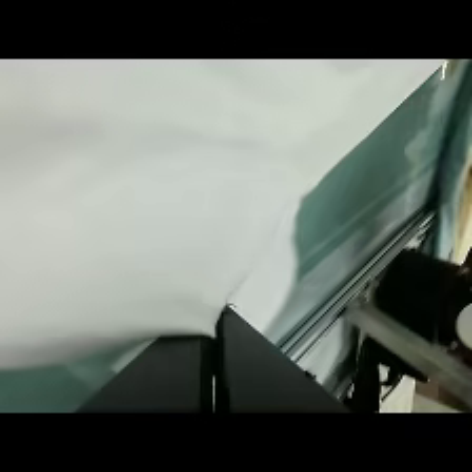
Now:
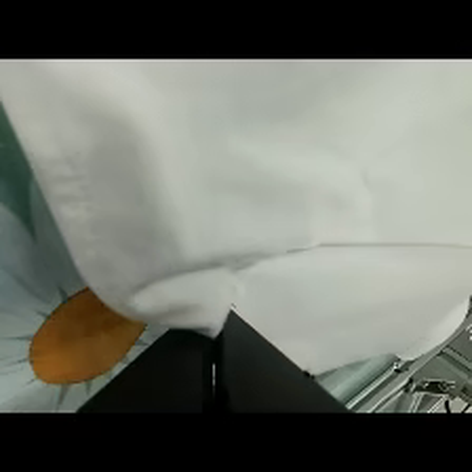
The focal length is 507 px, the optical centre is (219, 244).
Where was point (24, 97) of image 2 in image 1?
out of view
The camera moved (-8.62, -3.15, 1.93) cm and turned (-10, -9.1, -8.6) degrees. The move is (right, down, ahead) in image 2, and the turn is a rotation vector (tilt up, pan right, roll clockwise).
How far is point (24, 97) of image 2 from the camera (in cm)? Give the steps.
Same point in image 1: out of view, so can't triangulate
Depth by eye ≈ 10.6 cm
